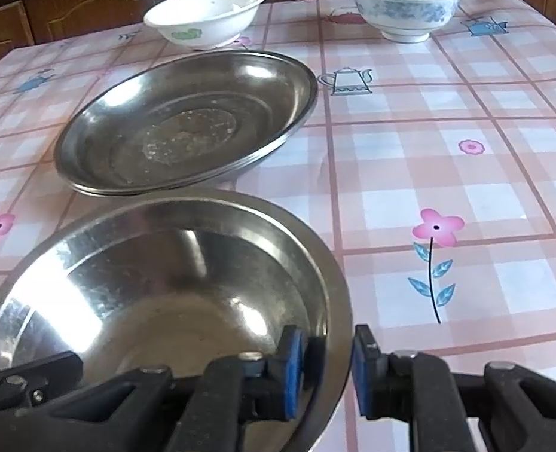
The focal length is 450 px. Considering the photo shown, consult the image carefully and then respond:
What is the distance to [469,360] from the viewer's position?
186mm

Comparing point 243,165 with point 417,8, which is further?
point 417,8

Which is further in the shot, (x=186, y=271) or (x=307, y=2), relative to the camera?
(x=307, y=2)

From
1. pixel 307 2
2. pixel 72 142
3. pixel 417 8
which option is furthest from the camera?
pixel 307 2

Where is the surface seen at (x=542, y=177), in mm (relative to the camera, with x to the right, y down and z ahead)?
(182, -34, 268)

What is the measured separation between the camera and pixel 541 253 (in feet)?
0.73

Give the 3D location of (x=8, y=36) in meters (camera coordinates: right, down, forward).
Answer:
(-0.640, -0.437, 0.832)

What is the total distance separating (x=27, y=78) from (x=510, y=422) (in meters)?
0.70

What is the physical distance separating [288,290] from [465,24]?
470mm

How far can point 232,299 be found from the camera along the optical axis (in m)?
0.20

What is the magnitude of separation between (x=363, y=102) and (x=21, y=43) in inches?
34.90

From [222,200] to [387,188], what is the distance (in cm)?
12.8

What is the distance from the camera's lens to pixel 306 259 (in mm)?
167

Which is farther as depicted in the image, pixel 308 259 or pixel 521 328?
pixel 521 328

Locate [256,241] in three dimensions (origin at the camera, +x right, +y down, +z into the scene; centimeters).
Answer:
(-0.9, 0.6, 19.0)

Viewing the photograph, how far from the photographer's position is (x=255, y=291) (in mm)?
193

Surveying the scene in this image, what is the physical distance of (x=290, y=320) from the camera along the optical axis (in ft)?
0.58

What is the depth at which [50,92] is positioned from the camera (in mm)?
500

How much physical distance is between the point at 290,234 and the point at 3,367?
0.14 m

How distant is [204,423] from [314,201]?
22.1 cm

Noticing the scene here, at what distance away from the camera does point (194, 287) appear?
0.674ft

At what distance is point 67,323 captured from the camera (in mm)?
190

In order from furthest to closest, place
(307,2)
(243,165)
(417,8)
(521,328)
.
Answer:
1. (307,2)
2. (417,8)
3. (243,165)
4. (521,328)
